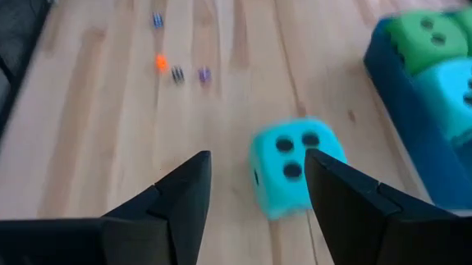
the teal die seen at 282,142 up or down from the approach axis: down
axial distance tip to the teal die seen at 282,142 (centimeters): 13
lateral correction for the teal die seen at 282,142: right
